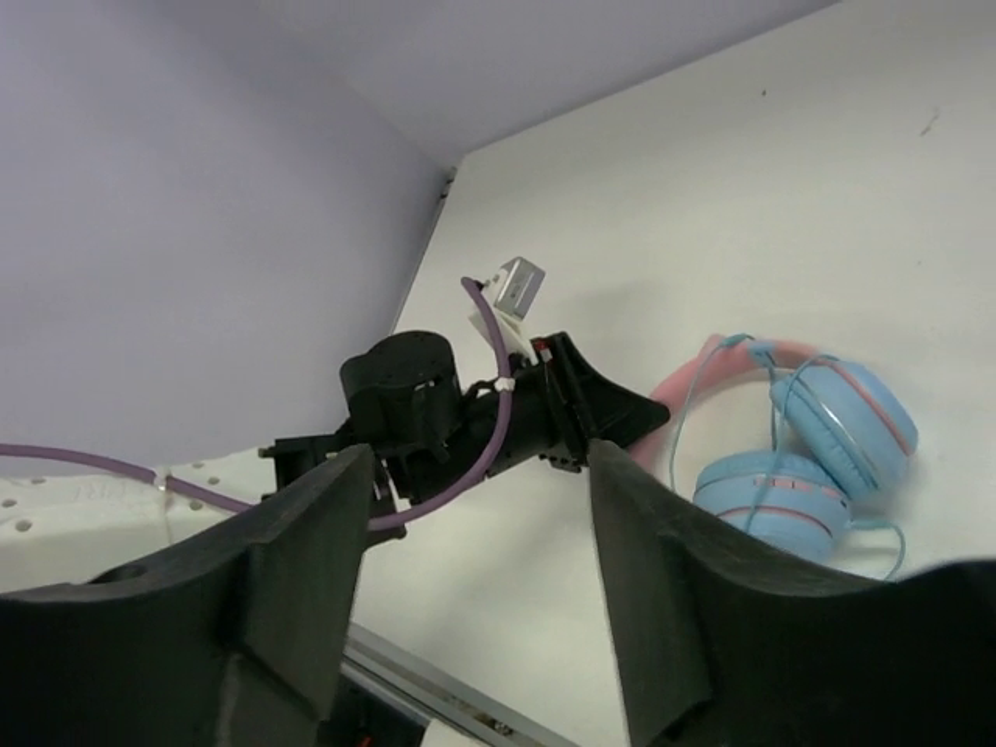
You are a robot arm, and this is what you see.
How far away along the pointing direction is the headphones from the gripper fingertips, in meters?
=> Something like 0.093 metres.
Checking alignment with the headphones: does the arm go left or right?
=> I'm going with right.
